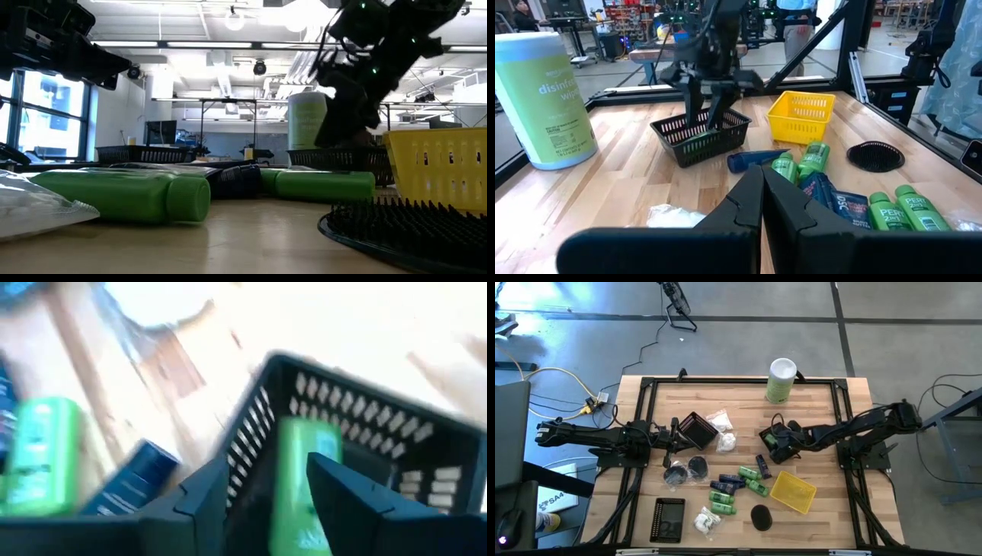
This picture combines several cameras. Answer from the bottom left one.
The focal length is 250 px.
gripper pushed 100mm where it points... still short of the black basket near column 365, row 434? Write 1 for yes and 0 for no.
0
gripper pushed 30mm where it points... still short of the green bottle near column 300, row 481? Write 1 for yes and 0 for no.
0
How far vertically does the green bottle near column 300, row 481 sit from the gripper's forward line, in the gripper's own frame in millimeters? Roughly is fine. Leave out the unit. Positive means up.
-24
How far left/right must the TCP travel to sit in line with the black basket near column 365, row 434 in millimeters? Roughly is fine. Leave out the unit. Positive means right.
61
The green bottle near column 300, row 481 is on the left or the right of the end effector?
right
